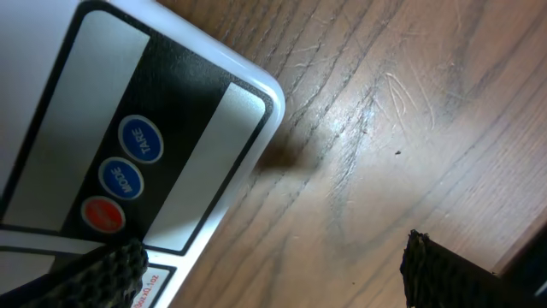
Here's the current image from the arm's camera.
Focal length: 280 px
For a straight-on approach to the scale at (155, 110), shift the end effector 33 millimetres to the left and 49 millimetres up.
